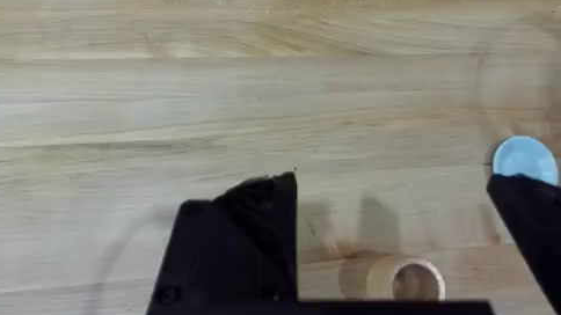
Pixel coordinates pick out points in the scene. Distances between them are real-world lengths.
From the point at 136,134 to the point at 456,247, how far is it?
360 mm

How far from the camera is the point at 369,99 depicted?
478mm

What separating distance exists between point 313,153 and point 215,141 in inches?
4.18

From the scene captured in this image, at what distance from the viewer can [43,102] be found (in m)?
0.441

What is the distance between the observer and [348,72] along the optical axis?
48.3 centimetres

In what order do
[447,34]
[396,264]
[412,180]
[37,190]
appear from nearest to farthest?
1. [396,264]
2. [37,190]
3. [412,180]
4. [447,34]

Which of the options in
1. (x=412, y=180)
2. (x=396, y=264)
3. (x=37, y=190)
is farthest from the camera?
(x=412, y=180)

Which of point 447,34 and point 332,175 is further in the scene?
point 447,34

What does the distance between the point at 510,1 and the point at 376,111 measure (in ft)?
0.797

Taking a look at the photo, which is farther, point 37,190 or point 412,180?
point 412,180

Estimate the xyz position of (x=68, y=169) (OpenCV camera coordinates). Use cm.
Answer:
(-21.0, 1.2, 43.0)

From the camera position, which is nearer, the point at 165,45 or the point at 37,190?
the point at 37,190

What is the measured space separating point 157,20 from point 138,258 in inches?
10.12

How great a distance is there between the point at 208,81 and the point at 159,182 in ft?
0.394

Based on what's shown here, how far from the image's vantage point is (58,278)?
40.8 centimetres

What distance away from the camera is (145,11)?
47.4 centimetres

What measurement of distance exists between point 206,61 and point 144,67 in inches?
2.61

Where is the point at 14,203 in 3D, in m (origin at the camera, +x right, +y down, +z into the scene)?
(-0.256, 0.044, 0.418)

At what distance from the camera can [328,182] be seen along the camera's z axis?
45.3cm

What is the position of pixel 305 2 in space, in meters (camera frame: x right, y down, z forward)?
(0.030, -0.183, 0.496)

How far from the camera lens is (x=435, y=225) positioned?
0.454m

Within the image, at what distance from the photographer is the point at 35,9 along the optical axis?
46.2 centimetres

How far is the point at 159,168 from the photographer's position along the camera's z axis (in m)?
0.439
